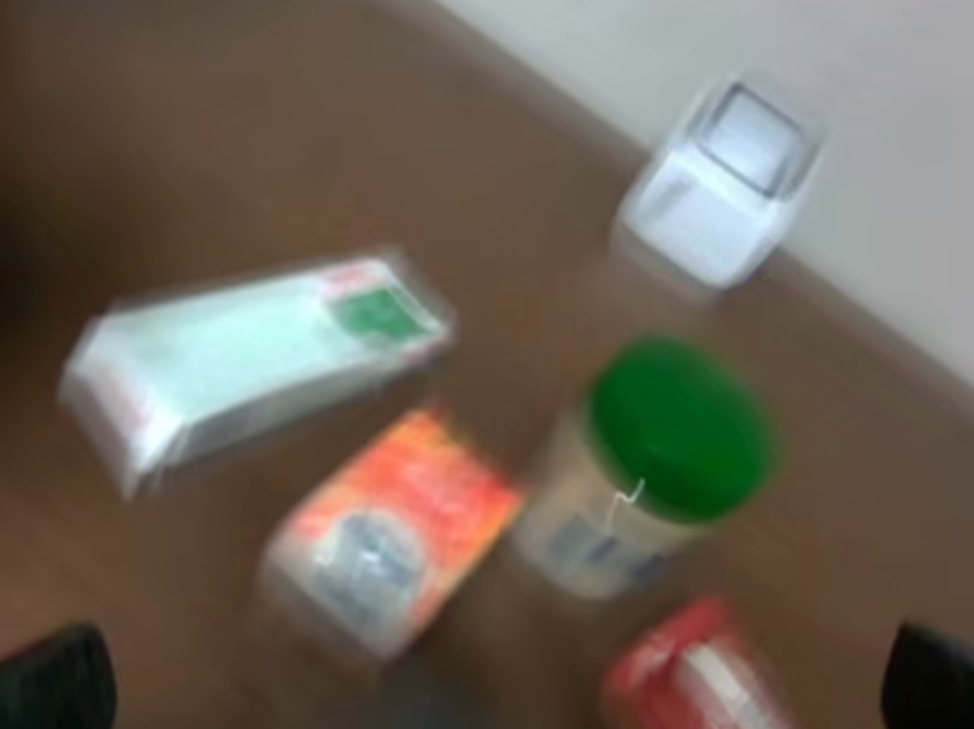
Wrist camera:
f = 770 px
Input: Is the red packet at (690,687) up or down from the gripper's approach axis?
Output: It's down.
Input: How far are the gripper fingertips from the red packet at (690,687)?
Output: 199 mm away.
